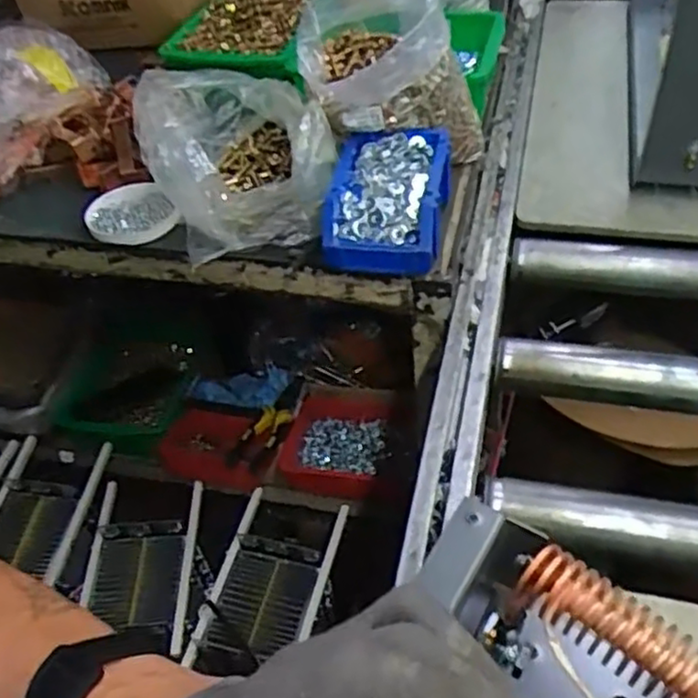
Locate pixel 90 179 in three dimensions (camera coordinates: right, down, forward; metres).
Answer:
(-0.297, -0.194, 0.802)

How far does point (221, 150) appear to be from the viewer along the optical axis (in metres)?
0.754

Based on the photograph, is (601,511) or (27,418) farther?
(27,418)

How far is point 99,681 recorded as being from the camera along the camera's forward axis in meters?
0.313

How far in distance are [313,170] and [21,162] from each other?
36.7cm

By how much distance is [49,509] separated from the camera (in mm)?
979

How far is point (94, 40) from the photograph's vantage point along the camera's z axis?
1002 millimetres

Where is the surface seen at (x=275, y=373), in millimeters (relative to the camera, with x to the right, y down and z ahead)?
(-108, 36, 1024)

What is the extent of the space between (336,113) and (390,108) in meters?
0.052

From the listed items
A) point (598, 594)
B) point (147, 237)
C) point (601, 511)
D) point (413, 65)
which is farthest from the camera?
point (147, 237)

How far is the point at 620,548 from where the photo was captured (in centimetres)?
50.4

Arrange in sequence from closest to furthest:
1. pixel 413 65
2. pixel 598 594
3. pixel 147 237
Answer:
pixel 598 594
pixel 413 65
pixel 147 237

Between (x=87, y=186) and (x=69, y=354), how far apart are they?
44.5 centimetres

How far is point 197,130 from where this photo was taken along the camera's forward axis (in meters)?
0.767

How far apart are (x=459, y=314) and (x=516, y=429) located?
1.393ft

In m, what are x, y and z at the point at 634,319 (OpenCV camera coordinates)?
(0.370, -0.039, 0.907)

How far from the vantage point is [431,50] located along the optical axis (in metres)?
0.654

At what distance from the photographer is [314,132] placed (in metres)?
0.645

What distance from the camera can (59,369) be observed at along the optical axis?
44.34 inches

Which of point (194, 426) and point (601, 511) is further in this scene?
point (194, 426)

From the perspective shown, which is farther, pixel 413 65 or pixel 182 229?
pixel 182 229

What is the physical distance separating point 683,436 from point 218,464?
580 millimetres

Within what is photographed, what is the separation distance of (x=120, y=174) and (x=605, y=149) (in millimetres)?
538
